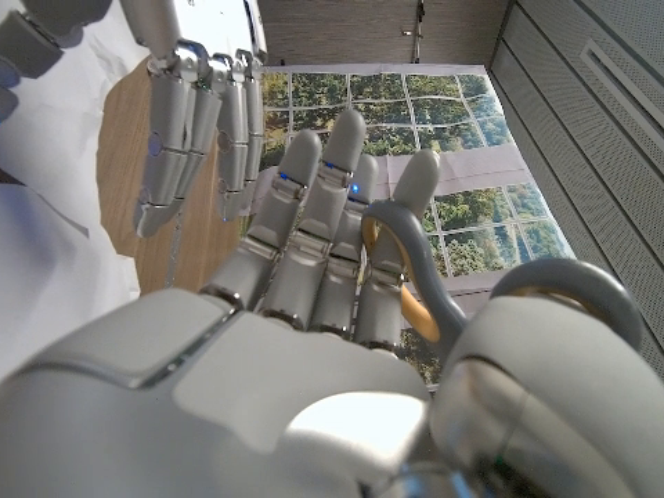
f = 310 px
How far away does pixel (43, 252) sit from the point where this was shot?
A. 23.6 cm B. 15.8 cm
A.
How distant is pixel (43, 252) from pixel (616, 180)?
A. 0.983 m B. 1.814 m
B.
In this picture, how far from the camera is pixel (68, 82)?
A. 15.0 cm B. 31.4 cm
B.
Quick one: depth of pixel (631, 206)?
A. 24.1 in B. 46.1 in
B.
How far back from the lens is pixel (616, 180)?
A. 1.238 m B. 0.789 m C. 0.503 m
A.
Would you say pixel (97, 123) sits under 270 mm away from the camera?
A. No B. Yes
A.
